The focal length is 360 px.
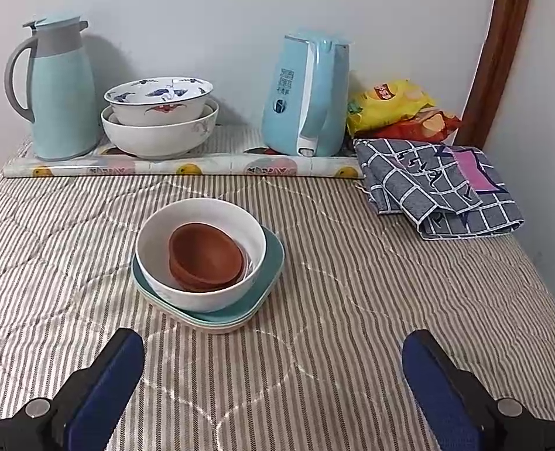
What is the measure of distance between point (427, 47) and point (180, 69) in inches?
19.81

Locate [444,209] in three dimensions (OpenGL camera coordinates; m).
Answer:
(0.233, 0.023, -0.466)

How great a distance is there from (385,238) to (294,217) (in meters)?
0.129

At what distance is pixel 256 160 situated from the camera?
538 mm

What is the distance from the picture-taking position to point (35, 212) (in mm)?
432

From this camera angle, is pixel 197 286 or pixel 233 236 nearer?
pixel 197 286

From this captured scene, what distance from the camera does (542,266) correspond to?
22.61 inches

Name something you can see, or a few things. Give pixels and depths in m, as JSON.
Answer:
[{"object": "white bowl", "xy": [201, 297], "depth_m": 0.292}, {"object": "blue thermos", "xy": [57, 86], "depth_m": 0.458}, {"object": "blue kettle", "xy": [309, 92], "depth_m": 0.515}, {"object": "folded checked cloth", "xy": [444, 189], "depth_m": 0.530}]

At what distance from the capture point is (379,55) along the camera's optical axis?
649mm

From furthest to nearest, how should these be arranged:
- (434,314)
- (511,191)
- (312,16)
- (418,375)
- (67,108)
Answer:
(511,191)
(312,16)
(67,108)
(434,314)
(418,375)

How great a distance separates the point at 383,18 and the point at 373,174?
1.120 feet

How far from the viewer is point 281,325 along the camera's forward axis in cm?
35.5

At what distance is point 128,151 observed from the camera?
509mm

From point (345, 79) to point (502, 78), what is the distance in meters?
0.412

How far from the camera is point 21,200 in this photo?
1.466 feet

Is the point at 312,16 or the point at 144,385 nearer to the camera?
the point at 144,385

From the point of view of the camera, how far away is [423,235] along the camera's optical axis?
0.486m

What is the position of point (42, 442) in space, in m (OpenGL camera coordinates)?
(-0.052, -0.048, -0.056)
